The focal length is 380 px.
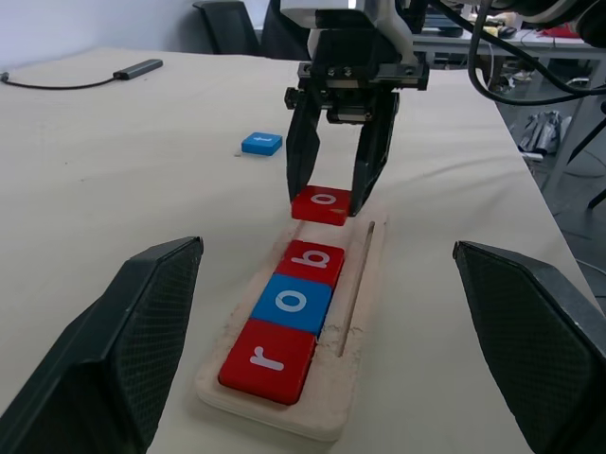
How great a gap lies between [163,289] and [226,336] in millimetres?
89

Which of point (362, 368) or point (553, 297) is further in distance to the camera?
point (362, 368)

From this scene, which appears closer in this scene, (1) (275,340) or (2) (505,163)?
(1) (275,340)

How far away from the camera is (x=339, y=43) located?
20.4 cm

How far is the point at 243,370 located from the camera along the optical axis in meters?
0.138

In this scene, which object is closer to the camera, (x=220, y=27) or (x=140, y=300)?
(x=140, y=300)

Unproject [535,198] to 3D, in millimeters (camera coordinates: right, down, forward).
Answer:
(180, -25, 287)

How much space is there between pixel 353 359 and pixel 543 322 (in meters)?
0.091

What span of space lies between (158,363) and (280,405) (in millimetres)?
73

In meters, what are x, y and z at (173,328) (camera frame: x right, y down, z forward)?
(-0.028, 0.021, 0.079)

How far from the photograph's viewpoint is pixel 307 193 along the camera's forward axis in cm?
22.0

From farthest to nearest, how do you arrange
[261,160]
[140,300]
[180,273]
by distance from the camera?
[261,160]
[180,273]
[140,300]

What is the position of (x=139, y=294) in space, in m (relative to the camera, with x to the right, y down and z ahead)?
(-0.029, 0.011, 0.065)

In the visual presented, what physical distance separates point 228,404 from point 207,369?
17mm

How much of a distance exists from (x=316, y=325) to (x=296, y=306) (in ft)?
0.045

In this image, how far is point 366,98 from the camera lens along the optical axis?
217 mm

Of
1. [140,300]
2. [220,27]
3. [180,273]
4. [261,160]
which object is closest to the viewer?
[140,300]

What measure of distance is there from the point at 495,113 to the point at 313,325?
40.3 cm

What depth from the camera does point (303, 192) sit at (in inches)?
8.68

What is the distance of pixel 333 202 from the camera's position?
212mm

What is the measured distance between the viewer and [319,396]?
13.4 centimetres

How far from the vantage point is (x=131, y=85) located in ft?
1.848

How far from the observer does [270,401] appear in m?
0.133
